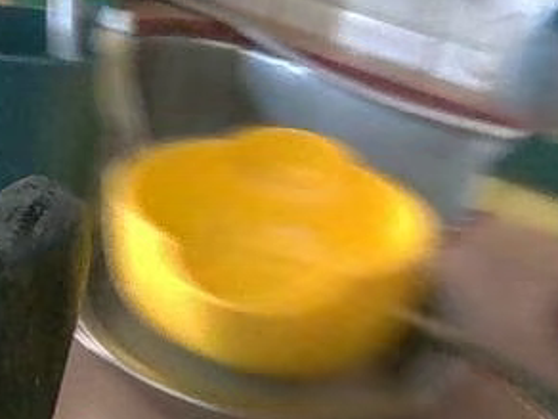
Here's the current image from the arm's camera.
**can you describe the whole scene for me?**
a bright yellow, open-topped object with a wavy rim sits in the middle, with a grey, shiny, curved surface behind and around it. a dark, rough-tipped thing pokes in at the left edge, and there are patches of dark green at the sides. the whole shot is smeared by motion blur.

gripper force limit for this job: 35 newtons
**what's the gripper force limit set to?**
35 newtons

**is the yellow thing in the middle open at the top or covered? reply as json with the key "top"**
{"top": "open"}

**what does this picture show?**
a blurry close-up of a yellow, wavy-rimmed bowl-like object with a shiny grey metallic-looking surface around it.

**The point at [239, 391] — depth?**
Its depth is about 223 mm.

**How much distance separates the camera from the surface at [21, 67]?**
Its depth is about 255 mm.

